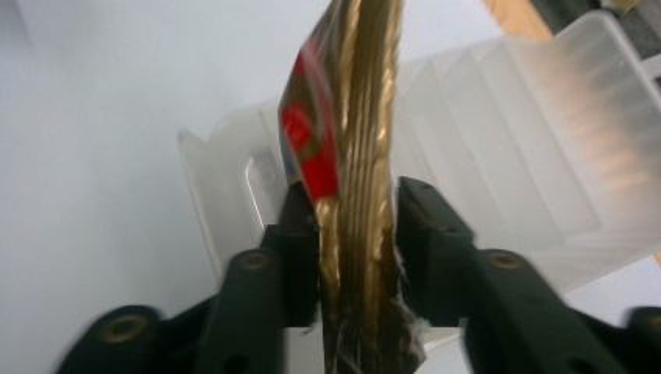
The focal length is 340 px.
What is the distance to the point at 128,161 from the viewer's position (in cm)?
23.8

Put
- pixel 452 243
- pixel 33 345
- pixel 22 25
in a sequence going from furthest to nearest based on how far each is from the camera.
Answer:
pixel 22 25, pixel 33 345, pixel 452 243

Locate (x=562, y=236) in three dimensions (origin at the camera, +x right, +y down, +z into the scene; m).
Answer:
(0.160, 0.034, 0.232)

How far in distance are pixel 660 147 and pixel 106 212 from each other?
332 mm

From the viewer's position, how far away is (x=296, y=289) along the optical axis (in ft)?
0.26

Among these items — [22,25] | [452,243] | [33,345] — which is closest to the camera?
[452,243]

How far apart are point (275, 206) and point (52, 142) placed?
16.4 cm

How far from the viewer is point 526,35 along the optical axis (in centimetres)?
31.0

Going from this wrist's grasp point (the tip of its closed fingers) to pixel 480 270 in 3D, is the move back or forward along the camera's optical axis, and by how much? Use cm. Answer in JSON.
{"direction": "back", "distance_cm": 4.6}

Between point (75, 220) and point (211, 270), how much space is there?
9.8 cm

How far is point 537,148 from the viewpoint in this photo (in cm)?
23.6

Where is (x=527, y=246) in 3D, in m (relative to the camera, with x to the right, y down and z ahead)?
(0.141, 0.043, 0.240)

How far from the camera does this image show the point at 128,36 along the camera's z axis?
0.26 meters

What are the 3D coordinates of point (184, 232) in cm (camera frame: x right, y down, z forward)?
(-9.9, 3.2, 23.0)

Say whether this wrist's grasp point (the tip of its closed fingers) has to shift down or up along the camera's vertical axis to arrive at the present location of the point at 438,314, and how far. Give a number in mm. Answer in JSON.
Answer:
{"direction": "down", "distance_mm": 23}

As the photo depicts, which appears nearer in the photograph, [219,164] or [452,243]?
[452,243]

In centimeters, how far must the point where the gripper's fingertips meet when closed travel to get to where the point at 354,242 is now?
3.9

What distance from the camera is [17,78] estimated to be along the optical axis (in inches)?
9.70

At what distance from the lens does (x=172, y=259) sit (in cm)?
22.5

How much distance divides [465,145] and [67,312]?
11.53 inches

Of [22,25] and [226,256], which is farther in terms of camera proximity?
[22,25]

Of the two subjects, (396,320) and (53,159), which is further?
(53,159)

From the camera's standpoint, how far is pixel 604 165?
8.13 inches

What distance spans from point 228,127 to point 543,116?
222 millimetres

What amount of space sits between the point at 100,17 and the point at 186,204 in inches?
6.58

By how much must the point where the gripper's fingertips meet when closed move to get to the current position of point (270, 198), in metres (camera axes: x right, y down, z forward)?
(-0.051, 0.002, 0.126)

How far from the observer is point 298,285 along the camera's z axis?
0.262 ft
